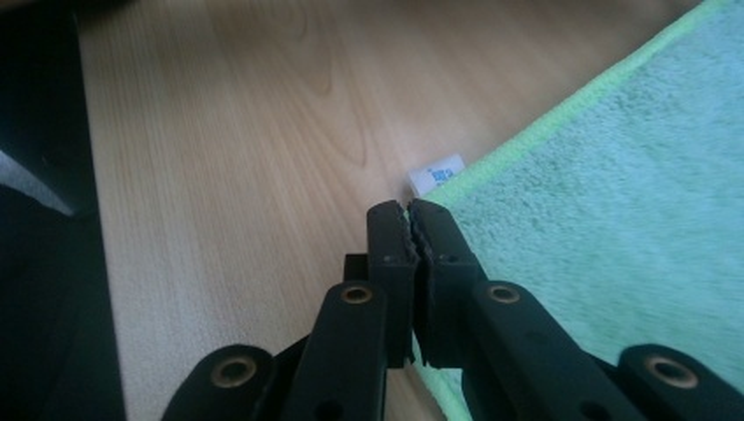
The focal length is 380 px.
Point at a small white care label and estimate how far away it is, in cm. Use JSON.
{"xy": [427, 178], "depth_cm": 14.7}
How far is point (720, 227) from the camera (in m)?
0.129
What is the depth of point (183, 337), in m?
0.124
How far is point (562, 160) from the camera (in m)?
0.149
